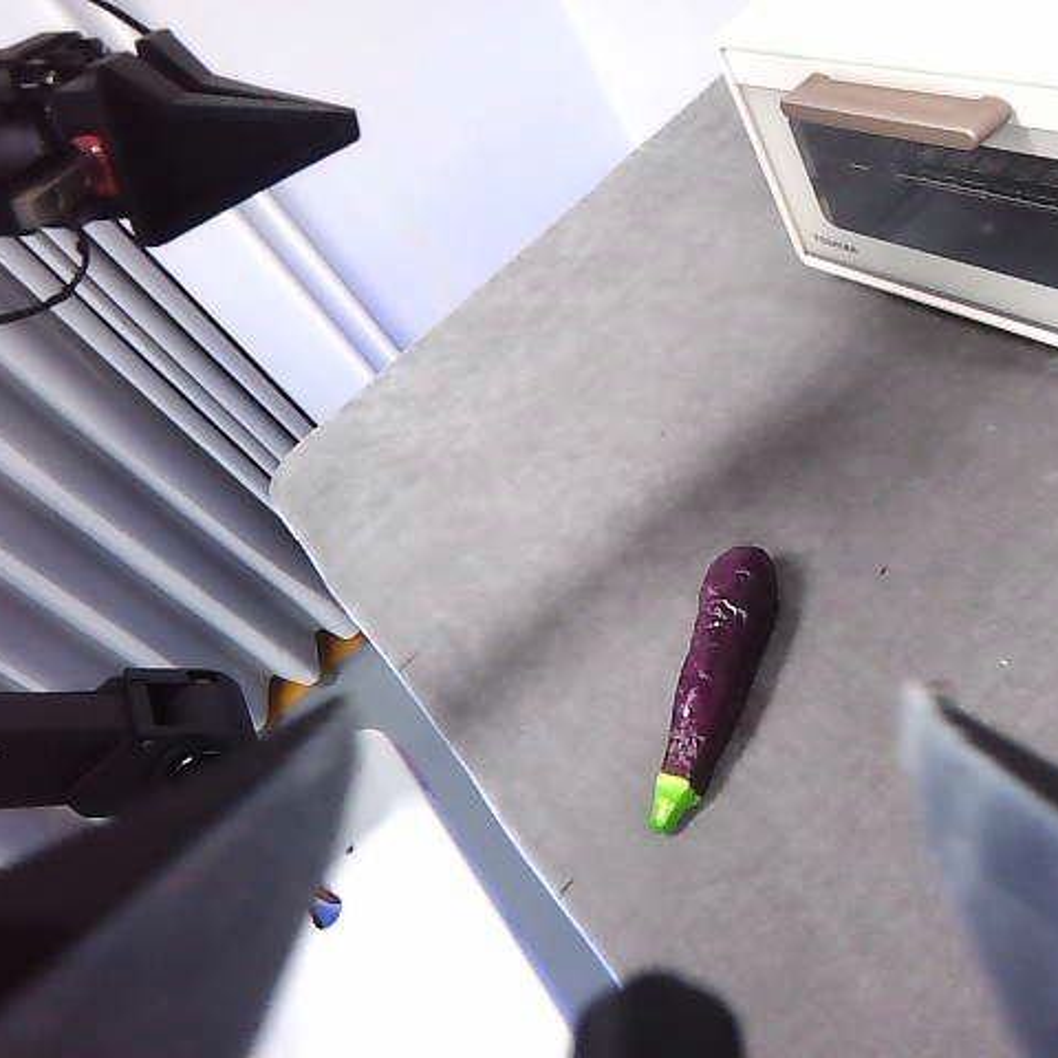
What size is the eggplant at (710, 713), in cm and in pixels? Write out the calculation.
Physical size ≈ 15.3 cm
Endpoints: (687, 812), (751, 548)
Size in pixels = sqrt((751 - 687)^2 + (812 - 548)^2) = 272 px
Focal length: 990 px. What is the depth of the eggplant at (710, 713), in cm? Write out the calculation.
Depth = focal length * physical size / size in pixels = 990 * 15.3 / 272 = 55.7 cm
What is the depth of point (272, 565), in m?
1.761
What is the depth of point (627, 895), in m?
0.518
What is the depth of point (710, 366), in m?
0.747
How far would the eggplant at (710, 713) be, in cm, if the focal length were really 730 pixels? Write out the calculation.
Depth = focal length * physical size / size in pixels = 730 * 15.3 / 272 = 41.1 cm
